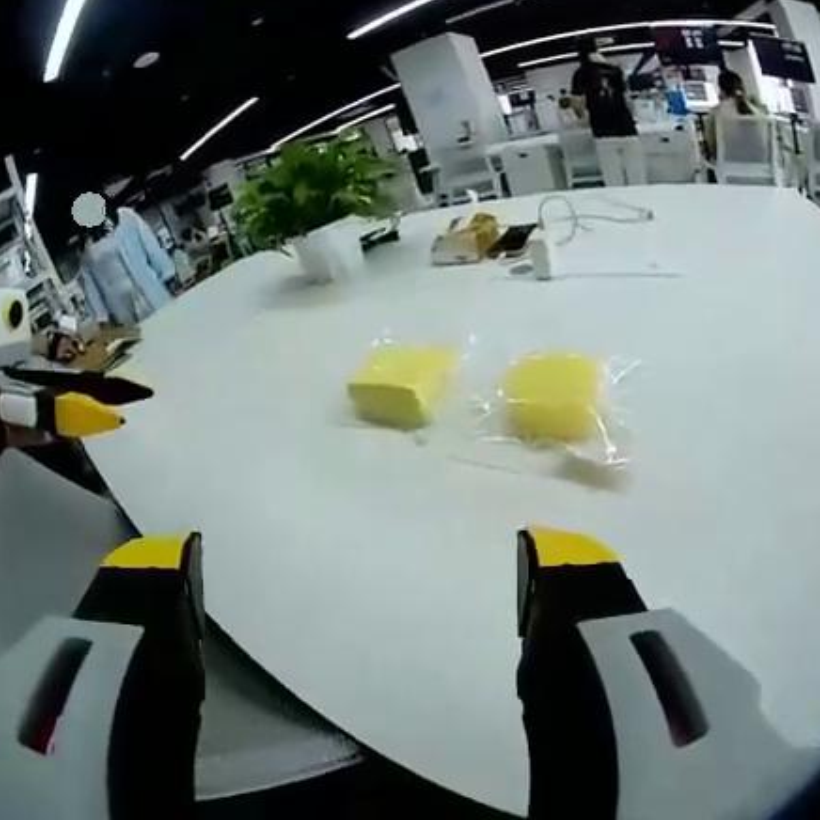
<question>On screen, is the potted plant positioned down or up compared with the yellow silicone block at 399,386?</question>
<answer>up</answer>
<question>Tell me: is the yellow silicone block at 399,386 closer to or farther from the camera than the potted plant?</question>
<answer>closer</answer>
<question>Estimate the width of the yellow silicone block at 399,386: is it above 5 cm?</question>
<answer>yes</answer>
